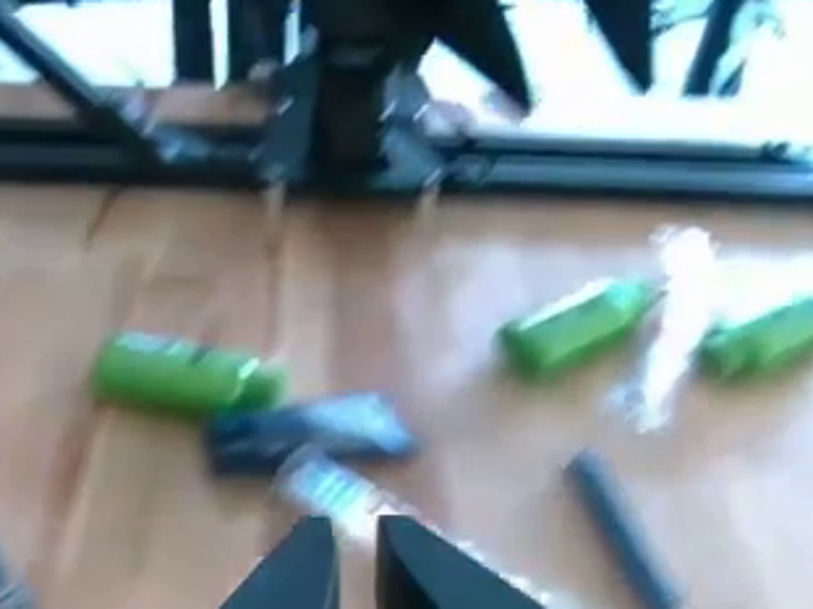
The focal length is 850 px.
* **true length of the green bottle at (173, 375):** 99 millimetres.
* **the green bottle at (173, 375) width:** 37 millimetres.
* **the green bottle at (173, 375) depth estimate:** 430 millimetres.
